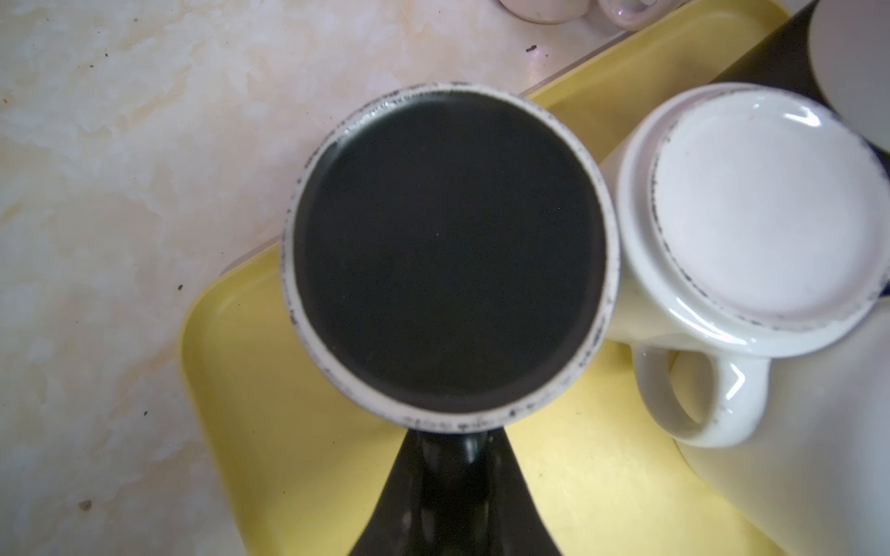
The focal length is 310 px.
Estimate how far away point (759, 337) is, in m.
0.088
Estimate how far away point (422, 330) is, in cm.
7.0
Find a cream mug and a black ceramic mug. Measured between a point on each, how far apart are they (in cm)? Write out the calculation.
Cream mug: pixel (749, 188), depth ≈ 9.3 cm
Black ceramic mug: pixel (449, 251), depth ≈ 7.4 cm
Gap across the image ≈ 9.1 cm
Depth gap = 9.3 − 7.4 = 1.9 cm
Straight-line distance = √(gap across the image² + depth gap²) = √(9.1² + 1.9²) = 9.3 cm
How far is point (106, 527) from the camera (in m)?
0.157
